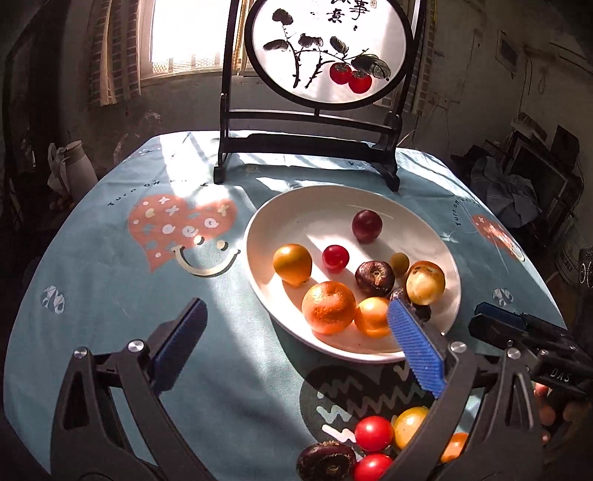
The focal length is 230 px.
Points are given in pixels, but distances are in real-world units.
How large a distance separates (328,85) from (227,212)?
290mm

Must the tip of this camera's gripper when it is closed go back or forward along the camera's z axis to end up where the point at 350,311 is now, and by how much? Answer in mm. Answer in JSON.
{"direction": "forward", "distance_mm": 43}

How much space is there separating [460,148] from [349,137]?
756 mm

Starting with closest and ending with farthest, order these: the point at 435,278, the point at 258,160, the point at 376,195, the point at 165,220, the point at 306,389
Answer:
the point at 306,389 → the point at 435,278 → the point at 165,220 → the point at 376,195 → the point at 258,160

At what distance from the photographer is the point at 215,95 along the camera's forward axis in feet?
2.68

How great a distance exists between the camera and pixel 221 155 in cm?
36.5

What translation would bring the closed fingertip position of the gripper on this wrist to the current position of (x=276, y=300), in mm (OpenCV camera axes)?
(-18, 25, 70)

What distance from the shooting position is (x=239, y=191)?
1.094 ft

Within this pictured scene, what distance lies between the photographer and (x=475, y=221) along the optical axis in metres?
0.37

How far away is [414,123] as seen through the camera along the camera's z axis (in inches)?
37.86

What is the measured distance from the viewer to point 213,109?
855 millimetres

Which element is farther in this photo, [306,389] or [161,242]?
[161,242]

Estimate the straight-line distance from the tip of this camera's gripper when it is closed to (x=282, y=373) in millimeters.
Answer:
87

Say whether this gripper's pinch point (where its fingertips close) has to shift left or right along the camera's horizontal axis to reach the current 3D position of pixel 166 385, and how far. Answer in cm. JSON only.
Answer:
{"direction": "left", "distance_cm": 4.8}

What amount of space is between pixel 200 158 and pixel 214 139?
11.6 centimetres

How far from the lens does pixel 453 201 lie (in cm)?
41.8

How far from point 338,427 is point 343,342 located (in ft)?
0.25

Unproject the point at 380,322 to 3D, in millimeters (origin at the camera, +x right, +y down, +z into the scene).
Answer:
(69, 72, 169)

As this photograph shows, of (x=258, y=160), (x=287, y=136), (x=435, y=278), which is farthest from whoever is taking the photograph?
(x=258, y=160)

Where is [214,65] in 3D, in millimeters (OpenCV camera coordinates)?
(-353, -725, 729)

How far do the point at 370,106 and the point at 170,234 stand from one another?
3.387 feet

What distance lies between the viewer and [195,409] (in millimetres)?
126

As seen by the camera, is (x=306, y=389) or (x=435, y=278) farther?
(x=435, y=278)

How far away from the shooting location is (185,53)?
663mm

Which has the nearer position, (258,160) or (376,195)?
(376,195)

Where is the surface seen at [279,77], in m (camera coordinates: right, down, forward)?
(-0.031, -0.289, 0.344)

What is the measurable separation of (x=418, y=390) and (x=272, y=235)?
234 millimetres
